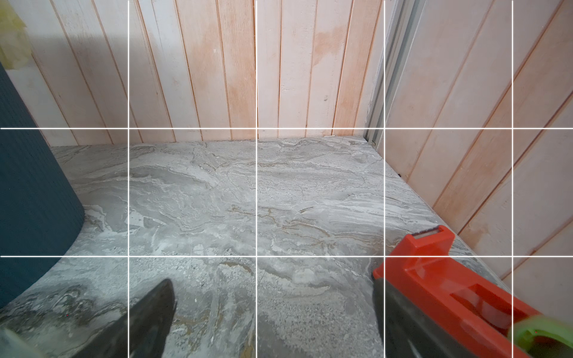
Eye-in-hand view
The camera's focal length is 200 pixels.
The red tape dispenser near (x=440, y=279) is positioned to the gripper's right.
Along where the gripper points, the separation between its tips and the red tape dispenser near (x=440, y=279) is 4 centimeters.
